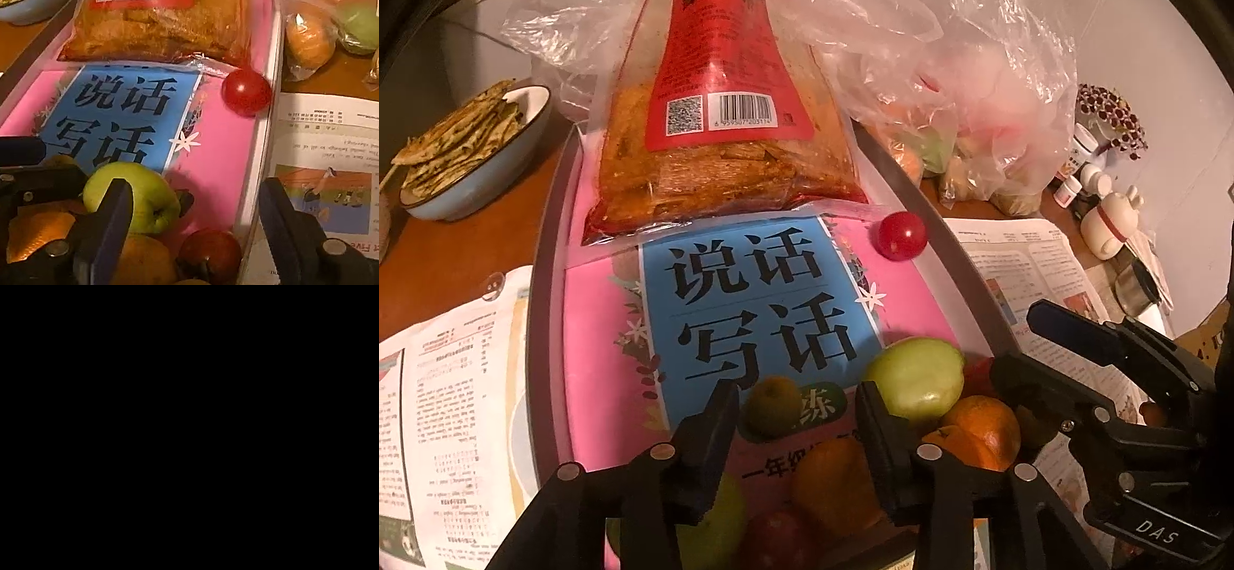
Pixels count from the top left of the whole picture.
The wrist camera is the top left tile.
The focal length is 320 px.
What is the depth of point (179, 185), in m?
0.182
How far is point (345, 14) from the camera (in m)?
0.214
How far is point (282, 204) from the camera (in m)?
0.094
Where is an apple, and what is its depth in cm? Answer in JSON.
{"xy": [146, 195], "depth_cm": 14.1}
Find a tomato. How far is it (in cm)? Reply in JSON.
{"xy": [246, 92], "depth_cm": 19.2}
